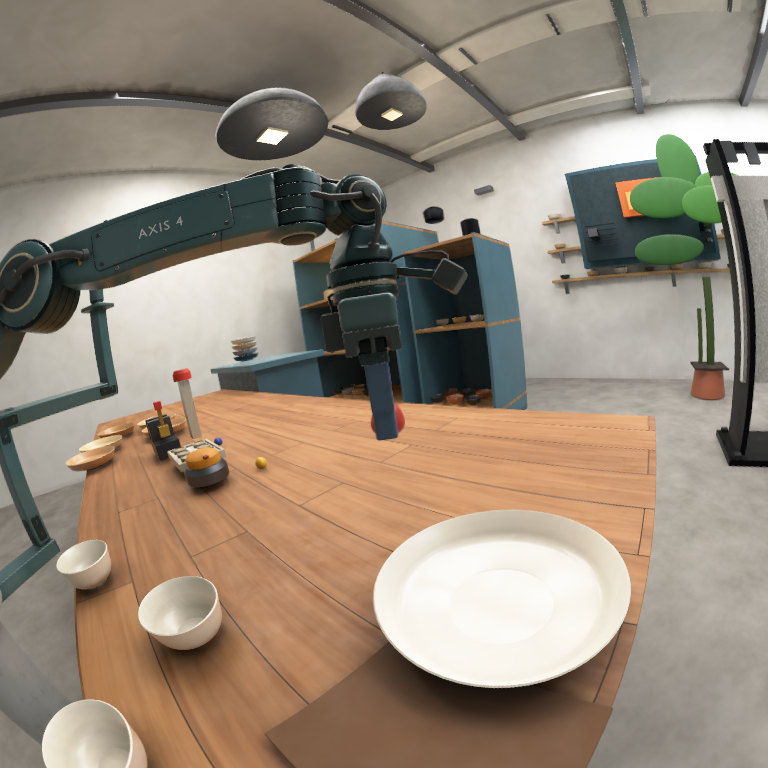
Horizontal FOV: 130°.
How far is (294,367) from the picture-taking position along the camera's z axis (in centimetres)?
270.4

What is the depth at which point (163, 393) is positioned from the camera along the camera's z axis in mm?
3777

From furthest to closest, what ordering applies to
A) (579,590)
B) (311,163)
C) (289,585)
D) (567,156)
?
(311,163) > (567,156) > (289,585) > (579,590)

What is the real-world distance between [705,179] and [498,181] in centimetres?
322.9

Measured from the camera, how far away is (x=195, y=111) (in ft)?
8.167

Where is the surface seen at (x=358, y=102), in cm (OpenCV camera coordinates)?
(-24.8, -273.3, 246.9)

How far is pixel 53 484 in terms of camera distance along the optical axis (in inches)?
101.54

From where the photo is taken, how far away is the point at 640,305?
11.886 ft

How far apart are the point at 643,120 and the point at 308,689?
19.695 feet

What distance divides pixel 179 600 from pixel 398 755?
1.183ft

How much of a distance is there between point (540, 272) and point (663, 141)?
108.22 inches

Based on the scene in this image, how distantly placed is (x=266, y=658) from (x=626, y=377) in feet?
17.045

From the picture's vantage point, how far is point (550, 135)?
371.3 centimetres

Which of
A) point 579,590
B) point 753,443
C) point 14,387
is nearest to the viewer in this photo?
point 579,590

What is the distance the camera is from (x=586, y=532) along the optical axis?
36.7 cm

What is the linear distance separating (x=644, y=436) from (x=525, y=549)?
54.8 centimetres

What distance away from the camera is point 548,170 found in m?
3.950

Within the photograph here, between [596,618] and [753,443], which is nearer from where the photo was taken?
[596,618]

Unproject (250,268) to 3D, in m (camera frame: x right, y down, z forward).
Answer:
(-2.030, -1.756, 4.649)

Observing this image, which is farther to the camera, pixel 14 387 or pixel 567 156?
pixel 567 156

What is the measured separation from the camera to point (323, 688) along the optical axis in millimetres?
249

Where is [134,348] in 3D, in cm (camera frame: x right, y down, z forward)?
(-318.1, -45.3, 346.7)

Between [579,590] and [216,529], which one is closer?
[579,590]
